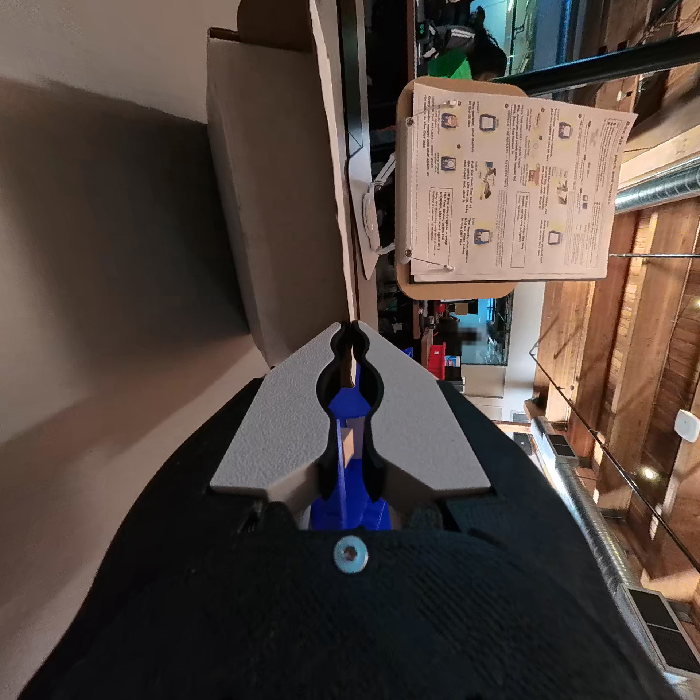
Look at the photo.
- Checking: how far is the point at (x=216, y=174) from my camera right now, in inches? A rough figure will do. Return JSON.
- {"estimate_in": 8}
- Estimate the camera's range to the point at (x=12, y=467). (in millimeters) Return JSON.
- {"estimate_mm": 119}
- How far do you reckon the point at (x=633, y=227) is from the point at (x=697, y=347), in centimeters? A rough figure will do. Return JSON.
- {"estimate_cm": 193}
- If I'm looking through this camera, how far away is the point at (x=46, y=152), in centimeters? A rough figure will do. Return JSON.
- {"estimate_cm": 13}
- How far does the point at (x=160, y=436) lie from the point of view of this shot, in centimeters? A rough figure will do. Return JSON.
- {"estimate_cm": 18}
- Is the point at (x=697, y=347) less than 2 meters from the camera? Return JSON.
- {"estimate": false}
